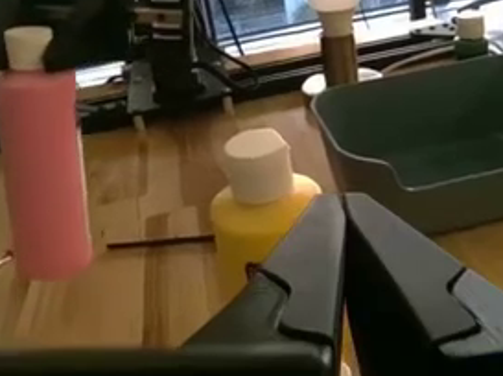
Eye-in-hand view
<question>To slide the pink bottle at pixel (x=34, y=94) until it touches the yellow bottle at pixel (x=258, y=205), which way, left or right, must the pink bottle at pixel (x=34, y=94) be pushed as seen in the image?</question>
<answer>right</answer>
<question>In this frame rotated by 180 degrees, is the pink bottle at pixel (x=34, y=94) to the right or left of the yellow bottle at pixel (x=258, y=205)?</question>
<answer>right</answer>
